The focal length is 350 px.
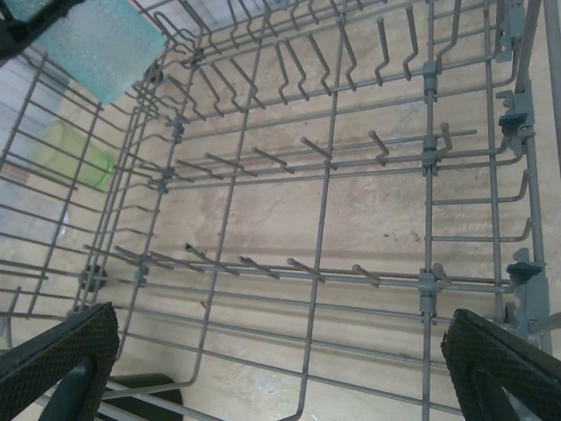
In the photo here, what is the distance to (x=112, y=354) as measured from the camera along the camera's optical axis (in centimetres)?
9.5

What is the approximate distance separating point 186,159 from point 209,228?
0.119 m

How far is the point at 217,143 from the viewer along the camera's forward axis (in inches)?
18.00

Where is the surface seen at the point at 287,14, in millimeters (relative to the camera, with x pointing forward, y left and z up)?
(488, -12, 275)

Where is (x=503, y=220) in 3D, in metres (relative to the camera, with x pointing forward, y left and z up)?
(0.268, -0.176, -0.010)

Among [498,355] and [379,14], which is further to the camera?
[379,14]

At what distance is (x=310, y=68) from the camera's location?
0.426 meters

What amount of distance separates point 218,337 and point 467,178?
28.1cm

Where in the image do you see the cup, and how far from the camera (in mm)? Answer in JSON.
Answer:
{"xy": [97, 39], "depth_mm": 243}

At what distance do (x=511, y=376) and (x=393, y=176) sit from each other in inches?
10.70

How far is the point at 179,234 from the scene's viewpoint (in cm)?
43.4

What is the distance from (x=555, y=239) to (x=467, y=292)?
7.2 centimetres

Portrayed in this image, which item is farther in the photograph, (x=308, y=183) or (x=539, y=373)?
(x=308, y=183)

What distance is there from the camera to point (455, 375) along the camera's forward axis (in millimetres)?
90

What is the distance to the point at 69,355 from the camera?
77 millimetres

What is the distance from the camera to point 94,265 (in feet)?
1.418

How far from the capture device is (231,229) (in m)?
0.397

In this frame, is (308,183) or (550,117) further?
(308,183)
